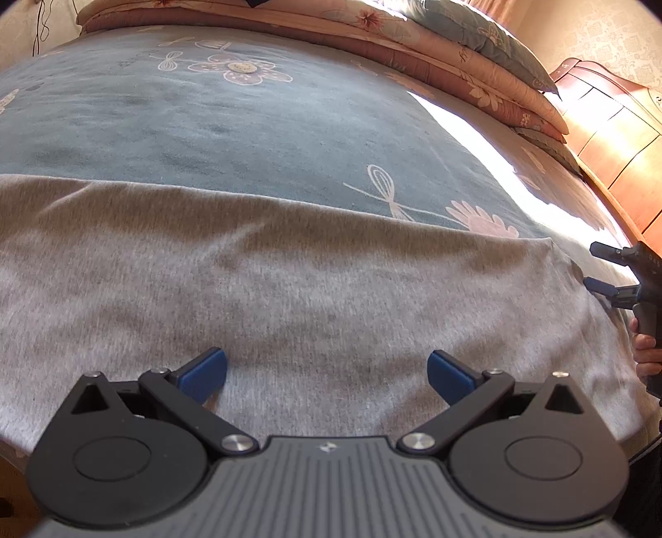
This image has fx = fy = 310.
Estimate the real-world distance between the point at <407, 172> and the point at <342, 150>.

That's roughly 0.080 m.

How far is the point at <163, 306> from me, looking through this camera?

I'd estimate 0.151 m.

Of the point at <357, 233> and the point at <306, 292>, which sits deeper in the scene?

The more distant is the point at <357, 233>.

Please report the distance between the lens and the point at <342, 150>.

0.309 m, roughly.

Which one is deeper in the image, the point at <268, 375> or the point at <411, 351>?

The point at <411, 351>, I'd say.

